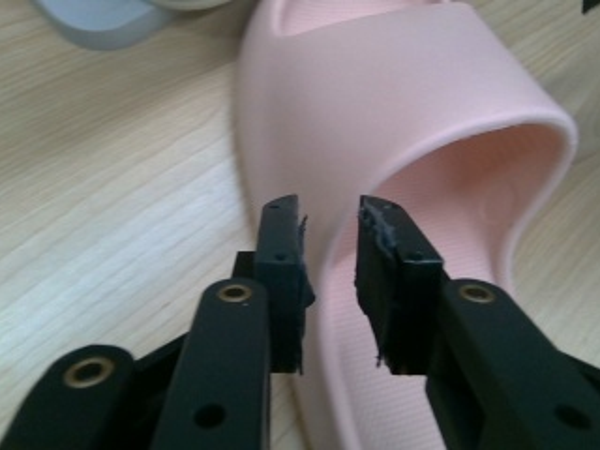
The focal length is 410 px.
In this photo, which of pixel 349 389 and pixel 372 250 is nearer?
pixel 372 250

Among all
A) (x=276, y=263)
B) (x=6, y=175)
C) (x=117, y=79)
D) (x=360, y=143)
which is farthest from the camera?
(x=117, y=79)

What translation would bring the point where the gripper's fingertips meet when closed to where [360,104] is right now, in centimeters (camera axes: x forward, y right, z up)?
(2.6, 1.4, 4.3)

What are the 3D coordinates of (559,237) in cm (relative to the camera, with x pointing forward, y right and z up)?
(21.0, 13.3, -0.6)

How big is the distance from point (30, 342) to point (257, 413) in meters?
0.13

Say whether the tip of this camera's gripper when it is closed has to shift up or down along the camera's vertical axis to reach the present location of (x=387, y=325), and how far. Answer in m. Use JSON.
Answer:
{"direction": "down", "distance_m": 0.018}

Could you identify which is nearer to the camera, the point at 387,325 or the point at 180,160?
the point at 387,325

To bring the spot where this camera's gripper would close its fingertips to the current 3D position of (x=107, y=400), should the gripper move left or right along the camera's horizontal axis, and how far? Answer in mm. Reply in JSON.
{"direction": "left", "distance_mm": 33}

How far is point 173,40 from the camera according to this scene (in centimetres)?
18.9

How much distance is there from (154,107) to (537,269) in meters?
0.20

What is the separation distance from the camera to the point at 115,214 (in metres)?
0.16

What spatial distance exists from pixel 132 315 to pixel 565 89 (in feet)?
0.86

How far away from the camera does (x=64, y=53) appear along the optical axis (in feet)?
0.57

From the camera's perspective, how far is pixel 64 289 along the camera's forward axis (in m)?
0.15

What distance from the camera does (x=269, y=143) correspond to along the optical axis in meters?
0.16

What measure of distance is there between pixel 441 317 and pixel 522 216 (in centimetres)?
12.7

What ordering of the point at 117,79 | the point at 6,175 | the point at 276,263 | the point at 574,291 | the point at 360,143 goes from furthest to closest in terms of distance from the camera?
the point at 574,291, the point at 117,79, the point at 6,175, the point at 360,143, the point at 276,263

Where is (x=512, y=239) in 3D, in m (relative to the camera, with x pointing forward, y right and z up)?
(0.185, 0.096, -0.006)

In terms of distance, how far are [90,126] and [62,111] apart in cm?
1.3

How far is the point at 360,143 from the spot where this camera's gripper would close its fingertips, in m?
0.03

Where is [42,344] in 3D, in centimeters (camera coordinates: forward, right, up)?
(14.2, -9.2, -4.3)

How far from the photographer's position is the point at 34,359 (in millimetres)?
140

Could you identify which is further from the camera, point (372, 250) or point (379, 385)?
point (379, 385)

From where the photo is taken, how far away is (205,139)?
0.587ft

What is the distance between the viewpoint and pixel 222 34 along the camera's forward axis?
0.20 metres

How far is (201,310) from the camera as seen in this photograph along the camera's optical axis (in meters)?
0.07

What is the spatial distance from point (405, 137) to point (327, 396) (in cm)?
8.2
